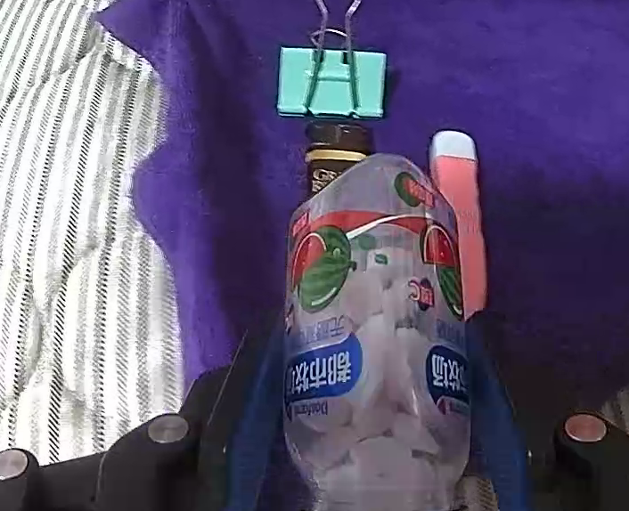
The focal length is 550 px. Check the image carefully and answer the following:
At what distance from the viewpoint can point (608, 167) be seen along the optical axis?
8.38 inches

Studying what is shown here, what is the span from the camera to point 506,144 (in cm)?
21.5

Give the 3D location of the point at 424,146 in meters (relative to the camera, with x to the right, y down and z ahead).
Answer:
(0.044, -0.043, 0.212)

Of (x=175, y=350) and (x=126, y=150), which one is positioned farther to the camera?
(x=126, y=150)

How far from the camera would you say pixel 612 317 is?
0.18 m

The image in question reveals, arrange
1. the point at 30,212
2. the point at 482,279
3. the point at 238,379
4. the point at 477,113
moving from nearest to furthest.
the point at 238,379, the point at 482,279, the point at 30,212, the point at 477,113

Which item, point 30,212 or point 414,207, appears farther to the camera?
point 30,212

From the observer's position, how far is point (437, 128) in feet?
0.71

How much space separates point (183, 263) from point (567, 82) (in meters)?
0.20

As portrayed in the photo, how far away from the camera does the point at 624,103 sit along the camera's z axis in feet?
0.76

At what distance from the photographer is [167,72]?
0.19m

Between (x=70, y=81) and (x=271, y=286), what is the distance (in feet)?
0.48

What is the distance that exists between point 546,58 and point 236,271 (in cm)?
19.2

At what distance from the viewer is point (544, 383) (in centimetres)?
8.7

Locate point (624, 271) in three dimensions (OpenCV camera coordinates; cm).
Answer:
(12.0, 0.9, 19.0)

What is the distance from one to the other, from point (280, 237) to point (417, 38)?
0.12m

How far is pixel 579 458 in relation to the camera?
0.230ft

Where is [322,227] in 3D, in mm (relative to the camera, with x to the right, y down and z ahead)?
(2, -6, 110)

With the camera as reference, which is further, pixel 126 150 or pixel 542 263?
pixel 126 150

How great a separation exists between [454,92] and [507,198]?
5.7 centimetres

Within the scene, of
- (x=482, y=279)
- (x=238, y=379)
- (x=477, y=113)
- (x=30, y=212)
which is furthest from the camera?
(x=477, y=113)

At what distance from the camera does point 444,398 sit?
0.10 m

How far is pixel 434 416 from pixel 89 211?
157 millimetres
